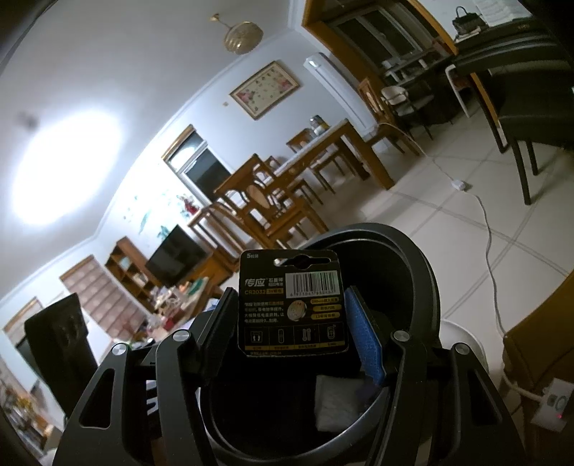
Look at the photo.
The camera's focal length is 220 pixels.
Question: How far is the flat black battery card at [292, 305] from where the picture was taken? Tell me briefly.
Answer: About 12 centimetres from the camera.

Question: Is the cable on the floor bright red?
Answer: No, it's white.

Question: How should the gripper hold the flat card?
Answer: Grip it gently by its side edges so it doesn't bend or slip.

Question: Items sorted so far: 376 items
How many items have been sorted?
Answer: So far, 376 items have been sorted.

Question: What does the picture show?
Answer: A tilted view of a home interior, with a black gripper holding a dark battery card over a black bin, and wooden chairs and a dining table behind.

